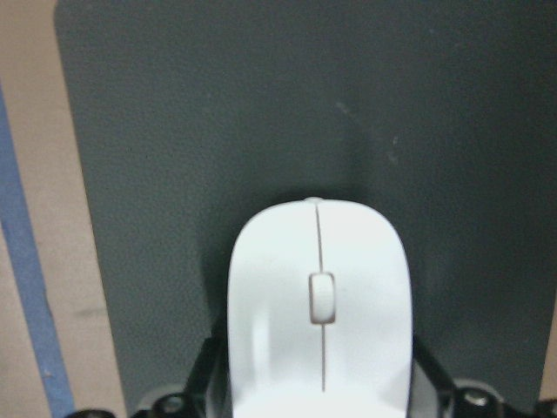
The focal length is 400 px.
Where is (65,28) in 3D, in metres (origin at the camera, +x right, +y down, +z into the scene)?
(-0.064, -0.054, 0.120)

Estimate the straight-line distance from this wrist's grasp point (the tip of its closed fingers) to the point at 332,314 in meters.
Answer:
0.047

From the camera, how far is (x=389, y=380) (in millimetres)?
126

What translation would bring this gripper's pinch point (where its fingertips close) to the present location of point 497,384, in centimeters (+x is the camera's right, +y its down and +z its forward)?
(7.5, 1.2, 0.0)

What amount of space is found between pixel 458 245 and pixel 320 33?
0.086 m

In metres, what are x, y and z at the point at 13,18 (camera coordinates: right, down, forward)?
(-0.079, -0.056, 0.119)

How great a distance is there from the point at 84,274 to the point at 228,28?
0.315 ft

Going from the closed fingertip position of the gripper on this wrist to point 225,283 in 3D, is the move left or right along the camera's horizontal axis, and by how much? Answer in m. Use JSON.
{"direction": "left", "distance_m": 0.031}

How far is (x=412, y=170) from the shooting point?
13.5cm

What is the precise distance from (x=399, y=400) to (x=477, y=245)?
0.195 feet

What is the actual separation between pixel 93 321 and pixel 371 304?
0.326 feet

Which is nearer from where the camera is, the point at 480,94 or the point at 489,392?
the point at 489,392

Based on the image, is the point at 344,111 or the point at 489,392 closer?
the point at 489,392

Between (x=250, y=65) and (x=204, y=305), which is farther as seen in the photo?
(x=204, y=305)

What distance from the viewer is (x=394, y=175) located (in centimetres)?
13.5

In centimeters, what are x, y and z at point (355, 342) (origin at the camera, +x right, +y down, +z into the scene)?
(2.3, 4.1, 12.3)

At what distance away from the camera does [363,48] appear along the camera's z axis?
4.88 inches

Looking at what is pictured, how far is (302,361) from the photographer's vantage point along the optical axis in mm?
124

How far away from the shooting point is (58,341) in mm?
149

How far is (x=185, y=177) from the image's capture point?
13.3 cm

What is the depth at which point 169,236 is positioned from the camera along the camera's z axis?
5.46 inches

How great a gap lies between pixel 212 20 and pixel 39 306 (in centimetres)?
11.5

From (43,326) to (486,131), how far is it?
16.9cm

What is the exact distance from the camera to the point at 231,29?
12.1 cm
